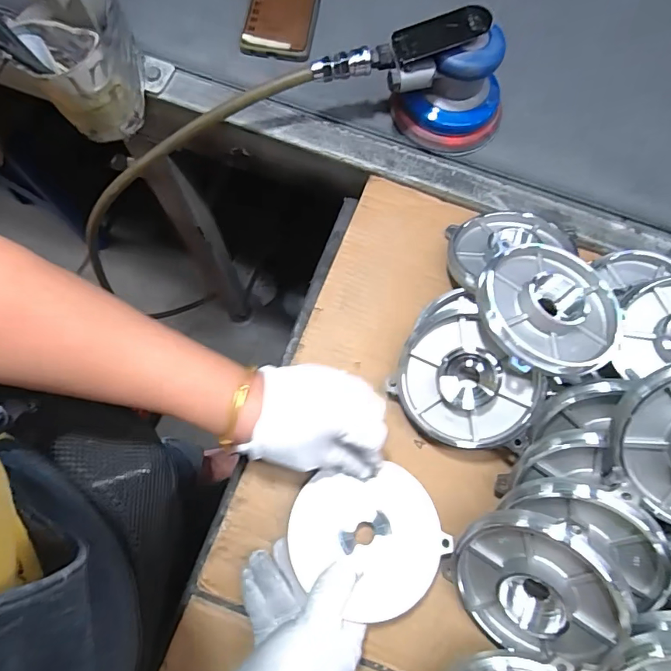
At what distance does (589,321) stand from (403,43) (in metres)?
0.307

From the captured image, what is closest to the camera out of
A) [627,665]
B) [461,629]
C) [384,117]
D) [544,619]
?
[627,665]

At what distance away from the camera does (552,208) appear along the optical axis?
45.3cm

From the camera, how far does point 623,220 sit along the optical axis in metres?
0.461

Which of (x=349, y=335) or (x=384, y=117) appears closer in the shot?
(x=349, y=335)

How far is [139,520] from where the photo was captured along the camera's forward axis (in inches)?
12.62

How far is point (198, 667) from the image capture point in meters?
0.324

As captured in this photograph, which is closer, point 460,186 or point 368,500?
point 368,500

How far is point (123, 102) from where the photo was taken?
0.454 meters

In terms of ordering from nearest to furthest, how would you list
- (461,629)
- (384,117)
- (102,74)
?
(461,629) → (102,74) → (384,117)

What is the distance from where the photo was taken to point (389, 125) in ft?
1.575

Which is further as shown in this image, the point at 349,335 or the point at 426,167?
the point at 426,167

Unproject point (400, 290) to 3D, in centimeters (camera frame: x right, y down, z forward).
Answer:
(6.1, -4.3, 42.0)

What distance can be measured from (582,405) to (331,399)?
19.4 centimetres

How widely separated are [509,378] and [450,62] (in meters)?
0.287

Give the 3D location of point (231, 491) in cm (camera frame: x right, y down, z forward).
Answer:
(-8.6, 13.0, 37.1)

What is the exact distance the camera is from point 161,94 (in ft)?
1.556

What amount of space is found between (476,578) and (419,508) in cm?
6.5

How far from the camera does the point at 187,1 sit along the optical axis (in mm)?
518

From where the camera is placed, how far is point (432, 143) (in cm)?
46.7

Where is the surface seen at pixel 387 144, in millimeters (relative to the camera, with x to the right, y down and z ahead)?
(54, -201, 468)

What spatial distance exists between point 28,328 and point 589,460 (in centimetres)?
37.7

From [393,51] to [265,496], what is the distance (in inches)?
16.46
